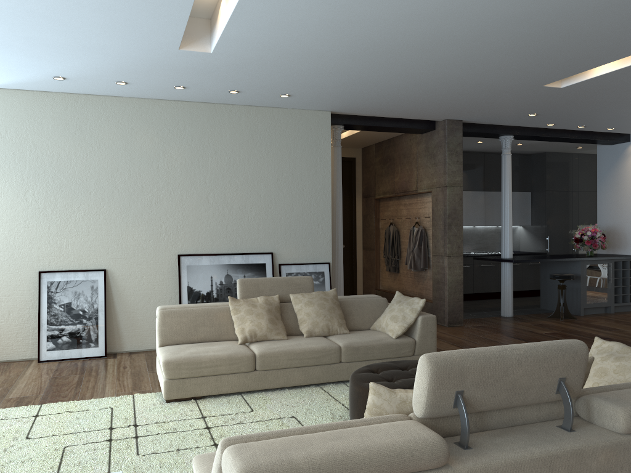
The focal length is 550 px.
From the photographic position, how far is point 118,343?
6.39 metres

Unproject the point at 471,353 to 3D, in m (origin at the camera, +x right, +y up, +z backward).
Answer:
(0.61, -0.46, -2.13)

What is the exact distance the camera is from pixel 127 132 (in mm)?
6400

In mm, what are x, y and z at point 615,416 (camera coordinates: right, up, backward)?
(1209, -727, -2204)

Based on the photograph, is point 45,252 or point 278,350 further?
point 45,252

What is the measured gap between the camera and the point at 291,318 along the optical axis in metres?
5.38

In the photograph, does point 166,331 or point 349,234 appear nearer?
point 166,331

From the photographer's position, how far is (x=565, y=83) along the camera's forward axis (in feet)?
20.0

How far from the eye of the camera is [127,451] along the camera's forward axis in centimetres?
349

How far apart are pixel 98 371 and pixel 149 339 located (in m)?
1.00

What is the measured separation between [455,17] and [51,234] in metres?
4.79

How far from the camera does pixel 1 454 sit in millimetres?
3453

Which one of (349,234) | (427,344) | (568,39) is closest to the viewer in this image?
(568,39)

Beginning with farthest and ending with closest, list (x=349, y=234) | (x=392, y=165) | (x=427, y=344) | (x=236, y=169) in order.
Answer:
(x=349, y=234) → (x=392, y=165) → (x=236, y=169) → (x=427, y=344)

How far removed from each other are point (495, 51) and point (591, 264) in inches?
210

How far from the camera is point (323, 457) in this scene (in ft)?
5.78

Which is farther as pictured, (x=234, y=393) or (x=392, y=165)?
(x=392, y=165)

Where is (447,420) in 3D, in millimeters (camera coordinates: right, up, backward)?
(530, -738, -2192)

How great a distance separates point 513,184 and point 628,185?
7.93 ft

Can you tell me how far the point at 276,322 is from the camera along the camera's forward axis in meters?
5.17

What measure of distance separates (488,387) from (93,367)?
4.71 m

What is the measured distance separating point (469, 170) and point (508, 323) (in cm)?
402

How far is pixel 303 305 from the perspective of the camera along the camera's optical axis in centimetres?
535
